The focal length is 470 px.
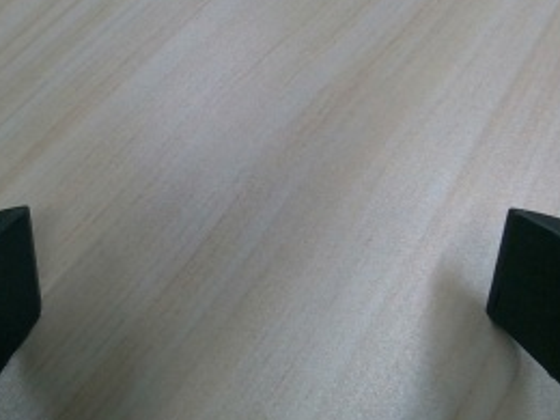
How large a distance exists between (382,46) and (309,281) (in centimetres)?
7.2

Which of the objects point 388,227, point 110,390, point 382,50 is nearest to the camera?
point 110,390

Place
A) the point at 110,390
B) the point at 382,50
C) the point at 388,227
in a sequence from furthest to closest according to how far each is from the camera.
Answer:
1. the point at 382,50
2. the point at 388,227
3. the point at 110,390

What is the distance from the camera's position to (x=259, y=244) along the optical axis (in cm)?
10.5

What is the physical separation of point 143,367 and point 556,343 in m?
0.07

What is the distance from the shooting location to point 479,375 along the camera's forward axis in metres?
0.10

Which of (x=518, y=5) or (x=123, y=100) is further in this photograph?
(x=518, y=5)

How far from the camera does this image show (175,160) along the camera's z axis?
11.1cm

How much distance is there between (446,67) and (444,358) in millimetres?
77

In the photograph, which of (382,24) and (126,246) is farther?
(382,24)

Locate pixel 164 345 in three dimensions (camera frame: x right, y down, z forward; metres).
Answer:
(-0.023, 0.027, 0.093)

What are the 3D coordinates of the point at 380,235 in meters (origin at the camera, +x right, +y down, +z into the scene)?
(0.022, 0.006, 0.109)

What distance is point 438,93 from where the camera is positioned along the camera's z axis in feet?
0.42

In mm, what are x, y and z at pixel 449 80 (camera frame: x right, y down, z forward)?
(45, -35, 130)

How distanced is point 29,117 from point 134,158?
31 millimetres

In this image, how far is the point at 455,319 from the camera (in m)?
0.10

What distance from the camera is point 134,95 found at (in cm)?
11.7

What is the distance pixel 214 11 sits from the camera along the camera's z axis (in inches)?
5.22

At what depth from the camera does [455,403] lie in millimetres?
96

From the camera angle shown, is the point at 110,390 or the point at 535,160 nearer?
the point at 110,390

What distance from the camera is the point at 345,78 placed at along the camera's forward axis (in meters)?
0.13

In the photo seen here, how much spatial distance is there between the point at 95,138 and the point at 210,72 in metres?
0.04

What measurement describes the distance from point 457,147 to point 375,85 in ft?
0.09
